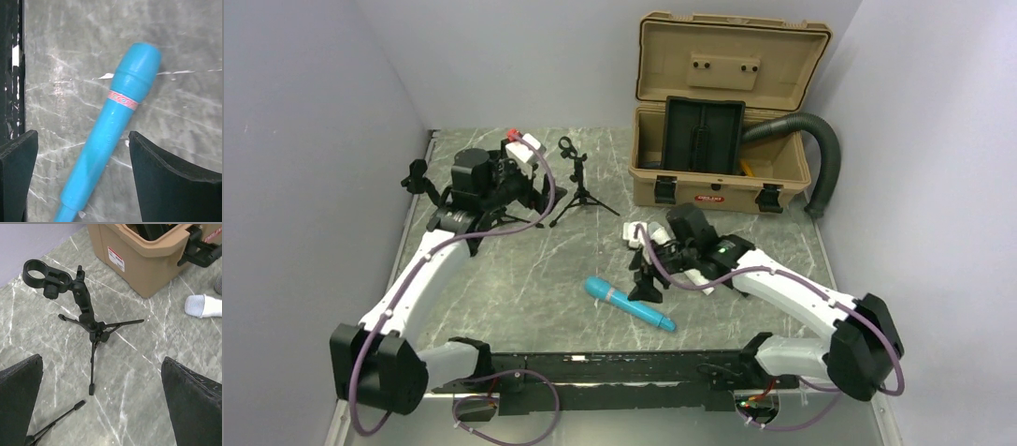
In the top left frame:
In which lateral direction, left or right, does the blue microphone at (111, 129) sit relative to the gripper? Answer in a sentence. For the blue microphone at (111, 129), it's right.
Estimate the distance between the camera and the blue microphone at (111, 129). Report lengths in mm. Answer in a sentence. I'd say 220 millimetres.
